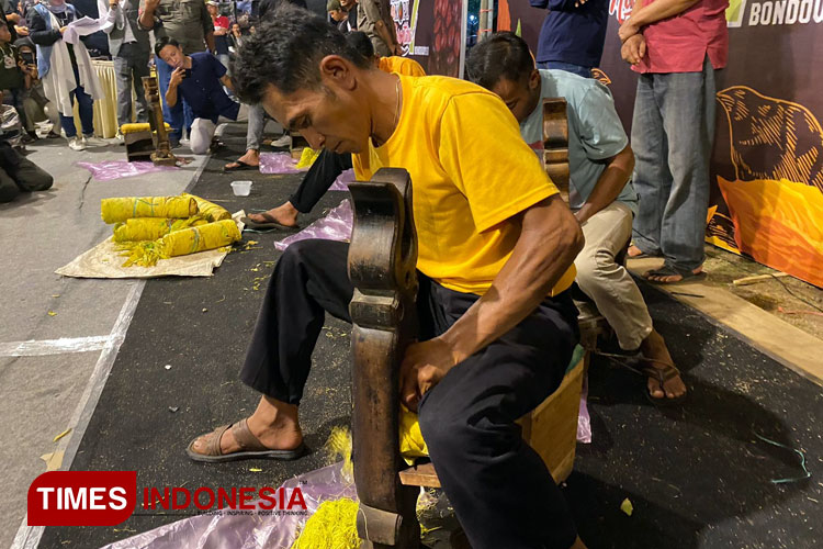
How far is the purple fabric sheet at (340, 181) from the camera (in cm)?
500.0
